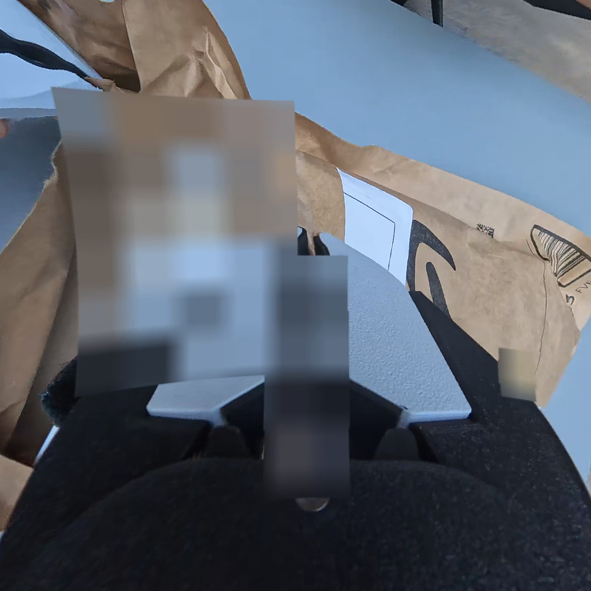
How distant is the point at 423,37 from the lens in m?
0.282

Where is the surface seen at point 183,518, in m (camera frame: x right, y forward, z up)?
(-0.015, 0.051, -0.029)

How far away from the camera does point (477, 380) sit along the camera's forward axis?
2.74 inches

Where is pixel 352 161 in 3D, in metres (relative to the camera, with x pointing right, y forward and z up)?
(0.046, 0.242, 0.106)

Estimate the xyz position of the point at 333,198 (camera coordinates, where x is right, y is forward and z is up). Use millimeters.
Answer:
(26, 199, 63)

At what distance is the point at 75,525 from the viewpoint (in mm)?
52

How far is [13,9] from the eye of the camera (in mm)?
149

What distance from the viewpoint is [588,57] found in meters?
1.128

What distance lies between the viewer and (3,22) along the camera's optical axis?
0.146 m

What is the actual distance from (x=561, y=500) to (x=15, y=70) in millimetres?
236

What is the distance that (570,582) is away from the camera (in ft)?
0.141

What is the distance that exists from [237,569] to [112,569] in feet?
0.050

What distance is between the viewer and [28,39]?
0.153 m

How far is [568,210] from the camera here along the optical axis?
1.116 feet
